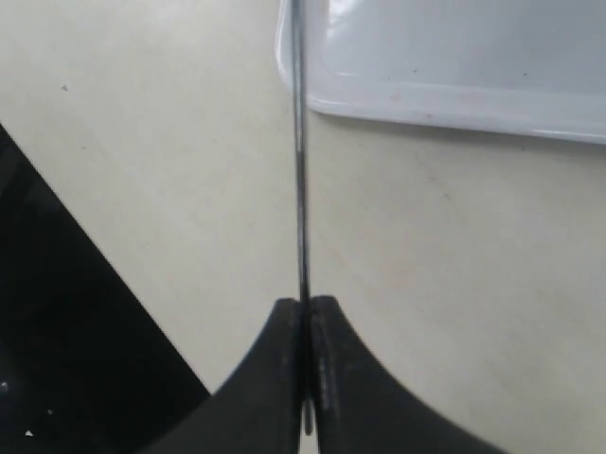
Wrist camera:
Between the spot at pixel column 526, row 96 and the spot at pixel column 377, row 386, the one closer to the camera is the spot at pixel column 377, row 386.
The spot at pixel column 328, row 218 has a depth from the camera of 215 millimeters.
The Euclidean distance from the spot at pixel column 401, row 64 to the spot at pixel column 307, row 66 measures 43 millimeters.
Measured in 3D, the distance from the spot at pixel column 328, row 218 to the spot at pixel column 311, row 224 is 9 millimeters.
